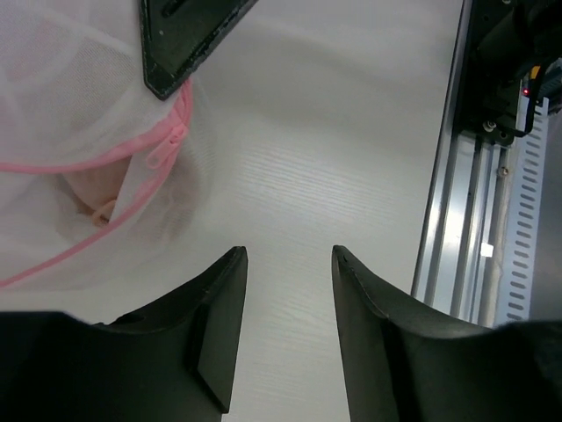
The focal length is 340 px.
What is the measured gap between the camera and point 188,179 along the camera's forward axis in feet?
1.023

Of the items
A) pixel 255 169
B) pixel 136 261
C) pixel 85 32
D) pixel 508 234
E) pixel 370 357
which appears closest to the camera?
pixel 370 357

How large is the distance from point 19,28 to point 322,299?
0.910ft

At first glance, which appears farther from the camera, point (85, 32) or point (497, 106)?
point (497, 106)

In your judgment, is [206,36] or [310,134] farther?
[310,134]

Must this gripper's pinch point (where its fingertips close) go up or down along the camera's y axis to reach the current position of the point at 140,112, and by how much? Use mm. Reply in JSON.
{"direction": "up", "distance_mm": 68}

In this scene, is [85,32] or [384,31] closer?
[85,32]

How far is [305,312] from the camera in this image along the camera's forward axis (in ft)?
1.024

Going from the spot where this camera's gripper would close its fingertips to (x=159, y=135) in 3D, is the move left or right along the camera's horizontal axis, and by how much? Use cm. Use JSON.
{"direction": "left", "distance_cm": 6.5}

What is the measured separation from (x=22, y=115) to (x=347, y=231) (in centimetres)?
26.1

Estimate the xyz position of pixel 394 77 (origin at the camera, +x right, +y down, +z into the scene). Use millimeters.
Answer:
(120, -147, 375)

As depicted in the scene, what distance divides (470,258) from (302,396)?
0.712ft

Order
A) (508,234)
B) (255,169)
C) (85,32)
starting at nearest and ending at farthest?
(85,32), (255,169), (508,234)

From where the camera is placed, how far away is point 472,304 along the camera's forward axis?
0.343m

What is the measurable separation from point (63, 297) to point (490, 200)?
1.379 ft

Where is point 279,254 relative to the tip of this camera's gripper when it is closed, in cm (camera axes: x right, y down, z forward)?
(-0.6, 2.0, 16.7)

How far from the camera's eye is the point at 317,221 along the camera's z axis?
0.329 meters

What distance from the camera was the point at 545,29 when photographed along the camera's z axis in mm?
299

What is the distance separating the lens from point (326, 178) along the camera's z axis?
1.111 ft

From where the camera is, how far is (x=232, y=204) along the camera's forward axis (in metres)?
0.316

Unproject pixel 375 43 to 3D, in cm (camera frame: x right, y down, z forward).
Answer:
(10.0, -18.6, 37.8)

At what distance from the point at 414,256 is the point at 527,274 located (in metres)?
0.131

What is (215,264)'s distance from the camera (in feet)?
0.402

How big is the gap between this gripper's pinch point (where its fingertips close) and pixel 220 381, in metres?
0.061

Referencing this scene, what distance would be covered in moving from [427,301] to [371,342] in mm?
289

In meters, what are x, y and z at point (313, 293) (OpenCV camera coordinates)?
(0.026, 0.075, 0.317)

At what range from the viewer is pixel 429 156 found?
0.367 metres
